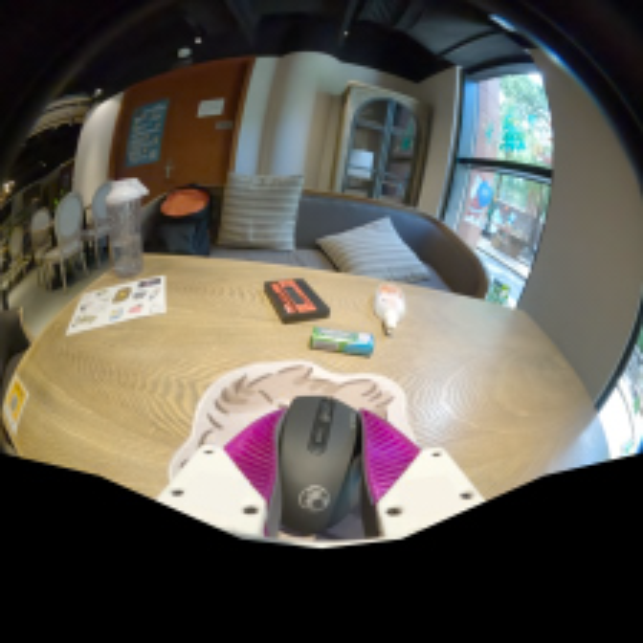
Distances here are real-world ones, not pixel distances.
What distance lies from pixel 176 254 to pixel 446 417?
1191 mm

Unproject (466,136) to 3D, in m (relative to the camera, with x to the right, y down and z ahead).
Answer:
(1.188, -1.514, 1.349)

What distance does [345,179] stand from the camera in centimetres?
206.2

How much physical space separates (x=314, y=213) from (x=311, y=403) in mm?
1313

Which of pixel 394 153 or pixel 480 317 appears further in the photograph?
pixel 394 153

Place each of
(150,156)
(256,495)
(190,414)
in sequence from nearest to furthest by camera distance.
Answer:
(256,495) → (190,414) → (150,156)

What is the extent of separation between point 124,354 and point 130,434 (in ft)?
0.437

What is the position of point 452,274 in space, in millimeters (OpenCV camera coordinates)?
(687, -245, 1188)

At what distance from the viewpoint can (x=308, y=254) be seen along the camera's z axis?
1.304 metres

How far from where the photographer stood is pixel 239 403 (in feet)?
0.799

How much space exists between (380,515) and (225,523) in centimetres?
5.1

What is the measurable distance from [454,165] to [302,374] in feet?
7.102

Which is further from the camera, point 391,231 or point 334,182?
point 334,182

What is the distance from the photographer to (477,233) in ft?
5.036

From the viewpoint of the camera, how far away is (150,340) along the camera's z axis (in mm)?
293

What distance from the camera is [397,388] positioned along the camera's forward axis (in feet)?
0.964

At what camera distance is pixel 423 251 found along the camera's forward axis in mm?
1406

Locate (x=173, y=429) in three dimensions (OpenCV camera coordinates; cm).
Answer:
(-14.6, 10.7, 19.8)

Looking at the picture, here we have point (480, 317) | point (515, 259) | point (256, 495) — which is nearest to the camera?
point (256, 495)

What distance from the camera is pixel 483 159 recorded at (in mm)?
1214

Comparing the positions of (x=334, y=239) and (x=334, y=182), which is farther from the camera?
(x=334, y=182)

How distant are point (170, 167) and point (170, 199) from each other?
1.799 m

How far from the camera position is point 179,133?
1.860 metres
